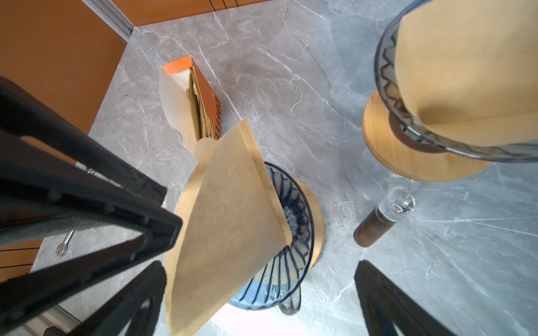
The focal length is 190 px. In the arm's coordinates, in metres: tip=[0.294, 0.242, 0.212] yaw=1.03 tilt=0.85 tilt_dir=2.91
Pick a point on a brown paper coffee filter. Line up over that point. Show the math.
Brown paper coffee filter: pixel (466, 67)
Spot straight below the gripper: (285, 256)
Error right in the picture ≈ 0.140 m
Error up in the picture ≈ 0.120 m
Picture right, in the arm's axes = (cos(yaw), sin(yaw)) = (cos(1.03), sin(1.03)) = (0.515, 0.857)
Picture up, in the arm's axes = (-sin(yaw), cos(yaw)) = (-0.857, 0.515)
Move = error right * picture right + error up * picture up = 0.140 * (0.515, 0.857) + 0.120 * (-0.857, 0.515) = (-0.031, 0.182) m
New position = tip + move = (0.294, 0.242) + (-0.031, 0.182) = (0.263, 0.424) m
Length of the move = sqrt((-0.031)^2 + 0.182^2) = 0.185 m
Lined up before moving (within 0.02 m)? 0.185 >= 0.02, so no
